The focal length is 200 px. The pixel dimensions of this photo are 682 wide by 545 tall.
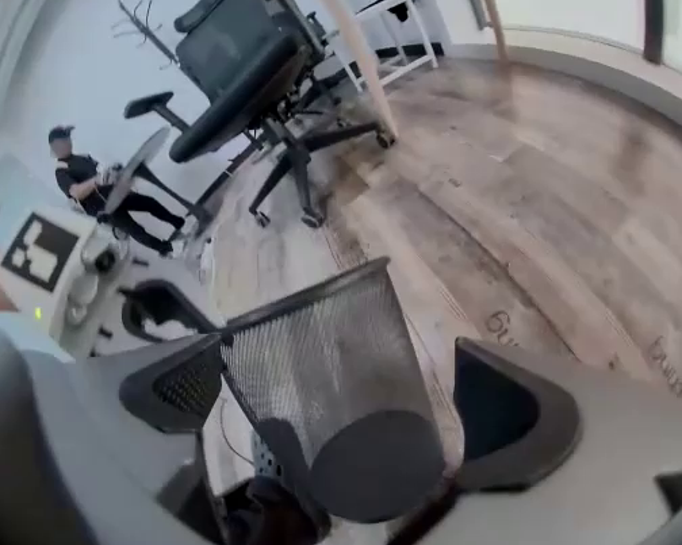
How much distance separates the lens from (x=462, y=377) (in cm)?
7.1

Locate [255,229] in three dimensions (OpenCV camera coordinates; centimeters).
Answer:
(-41.3, -20.1, 92.4)

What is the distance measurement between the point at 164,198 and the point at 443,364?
8.685 feet

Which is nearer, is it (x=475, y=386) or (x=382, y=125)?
(x=475, y=386)

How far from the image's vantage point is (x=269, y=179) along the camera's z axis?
772 millimetres

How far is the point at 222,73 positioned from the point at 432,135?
922mm

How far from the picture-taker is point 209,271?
1035 mm

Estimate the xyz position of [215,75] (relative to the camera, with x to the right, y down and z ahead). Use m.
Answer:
(-0.559, -0.846, 0.563)

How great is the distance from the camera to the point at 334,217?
25.17 inches

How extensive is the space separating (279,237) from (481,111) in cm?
85.7

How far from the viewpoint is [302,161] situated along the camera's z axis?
0.679m

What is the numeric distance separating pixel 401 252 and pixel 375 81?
21.33 inches

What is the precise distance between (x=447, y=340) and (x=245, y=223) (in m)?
1.053

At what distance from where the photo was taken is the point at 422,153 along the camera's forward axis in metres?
0.541

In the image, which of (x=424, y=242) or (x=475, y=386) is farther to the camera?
(x=424, y=242)

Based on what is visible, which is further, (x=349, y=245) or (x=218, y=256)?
(x=218, y=256)

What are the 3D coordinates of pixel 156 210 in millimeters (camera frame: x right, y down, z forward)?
(-1714, -518, 1450)

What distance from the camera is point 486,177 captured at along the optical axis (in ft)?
1.301

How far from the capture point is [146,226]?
1797 mm

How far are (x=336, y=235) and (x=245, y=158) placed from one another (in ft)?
6.239

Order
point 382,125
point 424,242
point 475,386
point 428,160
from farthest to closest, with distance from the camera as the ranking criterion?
point 382,125
point 428,160
point 424,242
point 475,386

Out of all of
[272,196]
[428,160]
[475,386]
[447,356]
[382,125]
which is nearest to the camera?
[475,386]

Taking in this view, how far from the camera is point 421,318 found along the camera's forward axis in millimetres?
377
